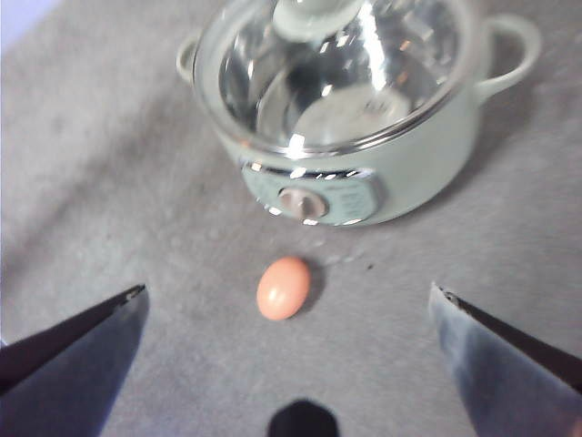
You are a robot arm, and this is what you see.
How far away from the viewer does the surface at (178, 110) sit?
53.7 cm
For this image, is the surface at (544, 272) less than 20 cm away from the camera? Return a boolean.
False
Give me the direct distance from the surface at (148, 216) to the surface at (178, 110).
15.4 cm
